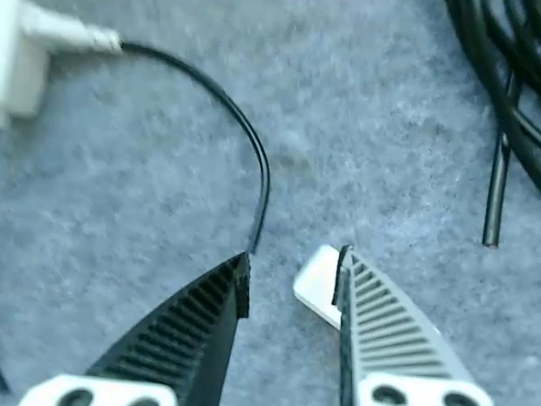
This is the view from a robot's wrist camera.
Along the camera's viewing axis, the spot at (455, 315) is 6.1 in out.
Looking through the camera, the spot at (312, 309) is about 6.4 in away.
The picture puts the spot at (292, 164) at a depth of 6.7 in.
